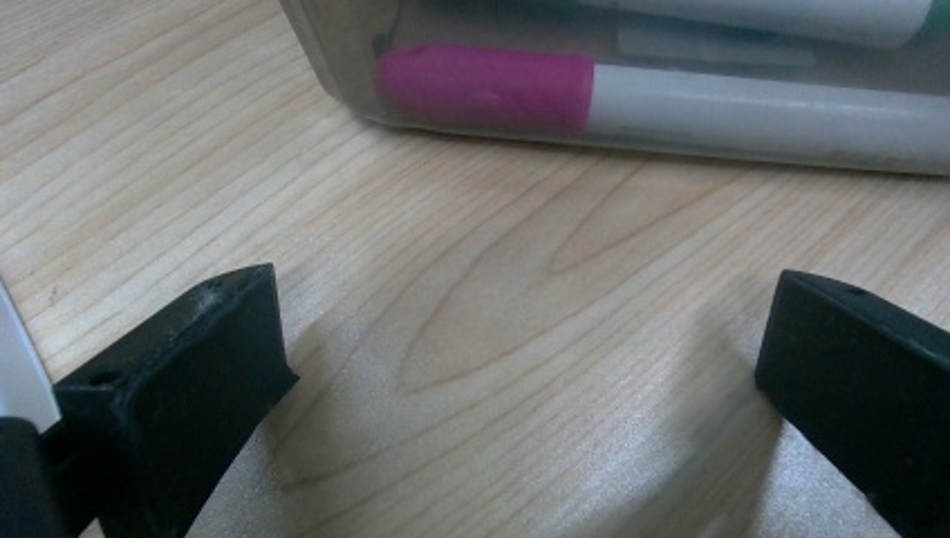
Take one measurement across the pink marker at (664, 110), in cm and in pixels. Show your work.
Actual span ≈ 1.4 cm
Endpoints: (661, 141), (668, 72)
Apparent span = √((668 - 661)² + (141 - 72)²) = 69 px
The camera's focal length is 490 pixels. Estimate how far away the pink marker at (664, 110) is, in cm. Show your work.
Depth = focal length × actual span / apparent span = 490 × 1.4 / 69 = 9.9 cm
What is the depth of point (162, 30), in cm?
13.7
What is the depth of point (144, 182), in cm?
11.6
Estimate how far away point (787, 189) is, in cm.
11.8
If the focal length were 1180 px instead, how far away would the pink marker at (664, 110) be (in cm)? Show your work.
Depth = focal length × actual span / apparent span = 1180 × 1.4 / 69 = 23.9 cm
